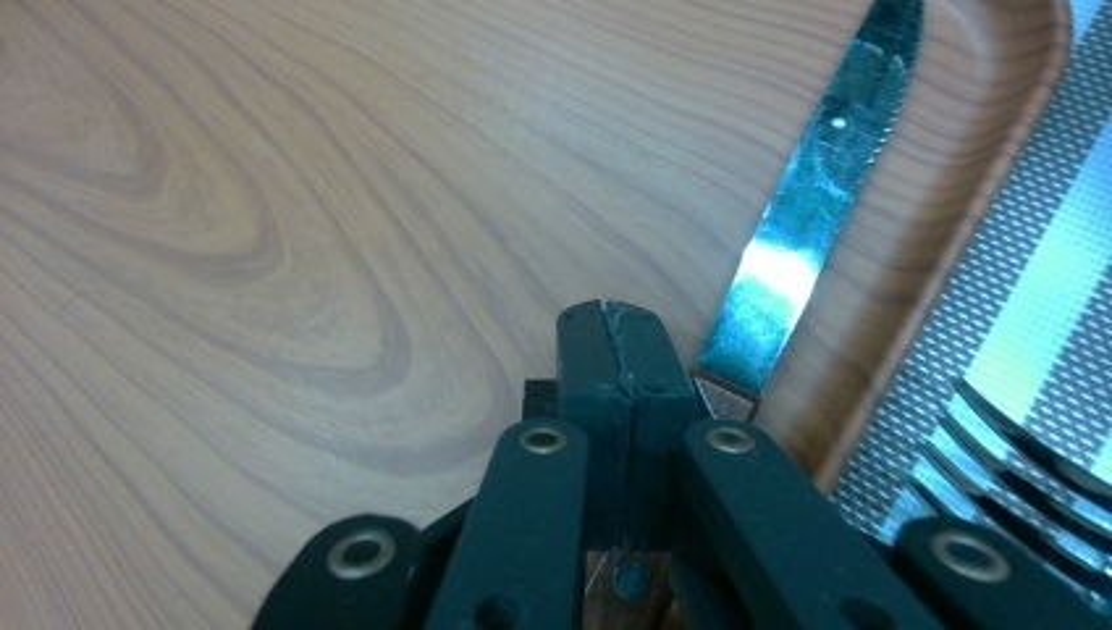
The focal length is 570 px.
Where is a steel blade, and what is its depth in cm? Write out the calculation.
Pixel: (798, 221)
Edge pixels: (783, 176), (849, 208)
Size in pixels = sqrt((849 - 783)**2 + (208 - 176)**2) = 73 px
Actual size ~ 1.4 cm
Depth = focal length * actual size / size in pixels = 570 * 1.4 / 73 = 10.9 cm
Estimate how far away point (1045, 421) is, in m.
0.099
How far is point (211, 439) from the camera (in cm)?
12.6
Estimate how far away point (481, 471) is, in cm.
11.1
